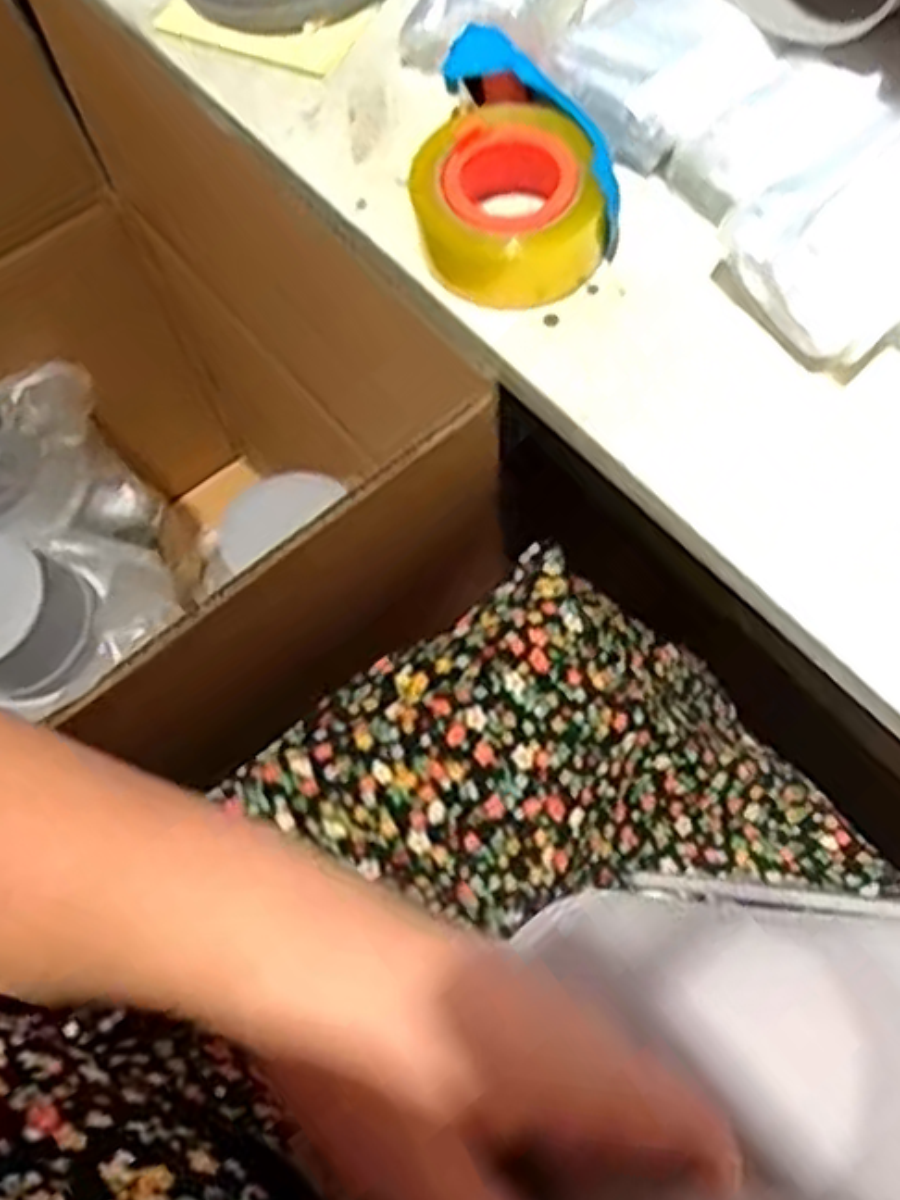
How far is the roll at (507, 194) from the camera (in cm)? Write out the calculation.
Edges: (507, 102), (507, 311)
Physical span ≈ 11.8 cm
Span in the image = 311 - 102 = 209 px
Focal length ≈ 1130 px
Depth = focal length · physical span / span in the image = 1130 · 11.8 / 209 = 63.8 cm
